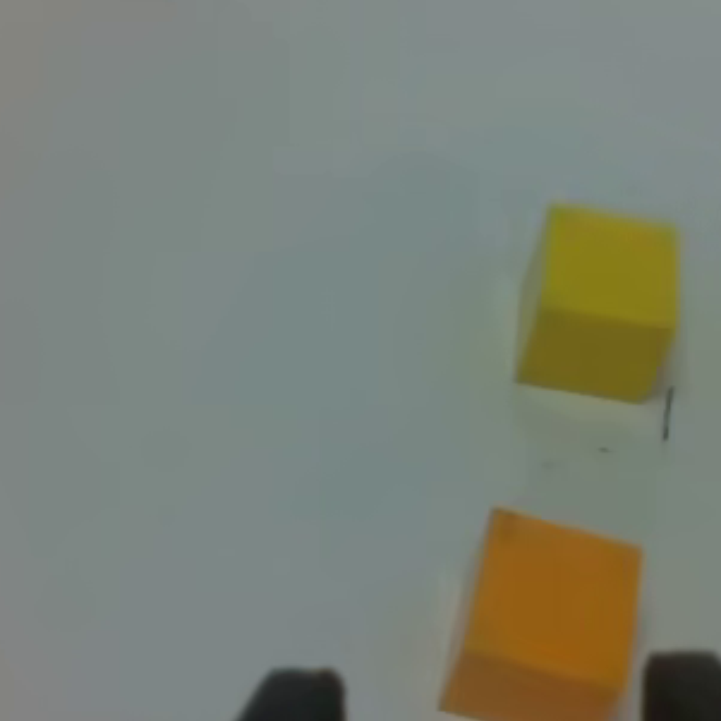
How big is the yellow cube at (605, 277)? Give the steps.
Physical size ~ 5.5 cm
Opposite edges: (586, 393), (617, 213)
Size in pixels = sqrt((617 - 586)**2 + (393 - 213)**2) = 183 px
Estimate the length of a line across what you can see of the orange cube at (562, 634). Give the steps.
Physical size ~ 4.1 cm
Opposite edges: (467, 608), (631, 653)
Size in pixels = sqrt((631 - 467)**2 + (653 - 608)**2) = 170 px
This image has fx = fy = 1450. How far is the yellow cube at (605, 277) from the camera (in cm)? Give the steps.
Depth = focal length * physical size / size in pixels = 1450 * 5.5 / 183 = 43.6 cm
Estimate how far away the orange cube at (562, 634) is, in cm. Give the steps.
Depth = focal length * physical size / size in pixels = 1450 * 4.1 / 170 = 35.0 cm
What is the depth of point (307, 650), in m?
0.381
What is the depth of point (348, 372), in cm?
43.8
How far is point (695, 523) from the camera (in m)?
0.427
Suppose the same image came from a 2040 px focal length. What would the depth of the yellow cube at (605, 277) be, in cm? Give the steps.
Depth = focal length * physical size / size in pixels = 2040 * 5.5 / 183 = 61.3 cm
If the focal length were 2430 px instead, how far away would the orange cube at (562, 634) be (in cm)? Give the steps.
Depth = focal length * physical size / size in pixels = 2430 * 4.1 / 170 = 58.6 cm
